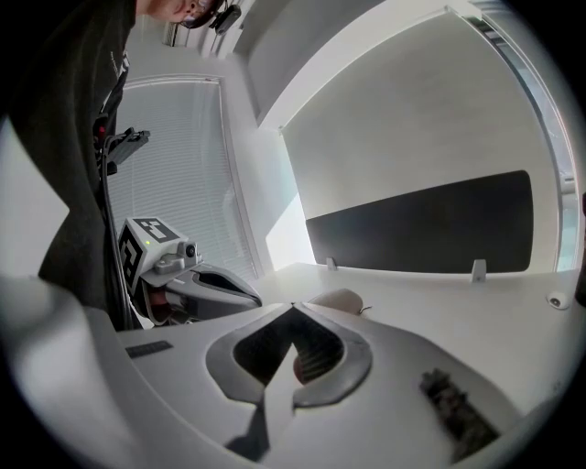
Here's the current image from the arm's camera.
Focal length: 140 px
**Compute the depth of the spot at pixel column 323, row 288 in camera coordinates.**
47.5 cm

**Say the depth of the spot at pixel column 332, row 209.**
73.1 cm

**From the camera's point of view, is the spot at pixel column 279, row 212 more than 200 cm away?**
no

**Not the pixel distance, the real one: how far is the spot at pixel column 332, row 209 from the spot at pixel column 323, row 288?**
43.3 cm

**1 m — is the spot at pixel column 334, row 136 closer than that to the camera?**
yes

